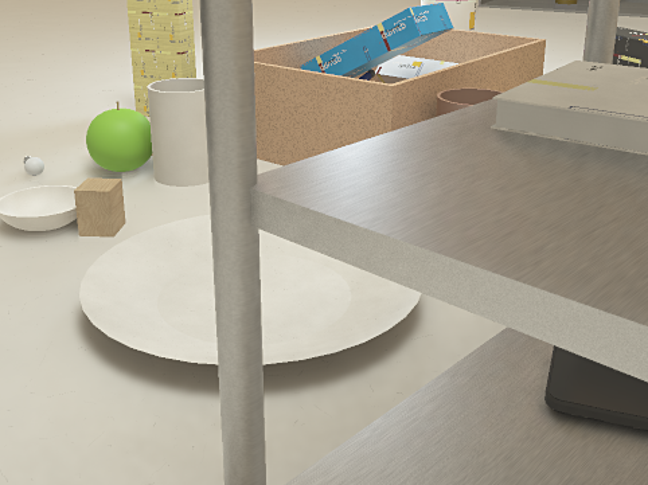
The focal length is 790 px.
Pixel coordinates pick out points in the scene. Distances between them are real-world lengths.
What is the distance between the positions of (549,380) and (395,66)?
723 millimetres

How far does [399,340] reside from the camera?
0.583 meters

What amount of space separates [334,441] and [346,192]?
0.210 m

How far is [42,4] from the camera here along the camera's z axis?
239.3cm

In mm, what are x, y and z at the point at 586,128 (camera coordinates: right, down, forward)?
(127, -55, 381)

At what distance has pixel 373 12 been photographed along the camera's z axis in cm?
222.3

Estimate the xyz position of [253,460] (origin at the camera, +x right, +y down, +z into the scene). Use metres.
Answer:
(-0.033, 0.102, 0.379)

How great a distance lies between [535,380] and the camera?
1.662 feet

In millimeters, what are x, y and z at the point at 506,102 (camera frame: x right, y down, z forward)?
(93, -72, 401)

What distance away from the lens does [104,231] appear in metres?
0.753

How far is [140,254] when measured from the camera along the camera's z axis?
679mm

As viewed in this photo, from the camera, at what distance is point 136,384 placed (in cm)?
53.2

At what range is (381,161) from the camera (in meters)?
0.357

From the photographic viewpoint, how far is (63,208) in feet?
2.644

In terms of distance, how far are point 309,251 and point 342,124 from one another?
219mm
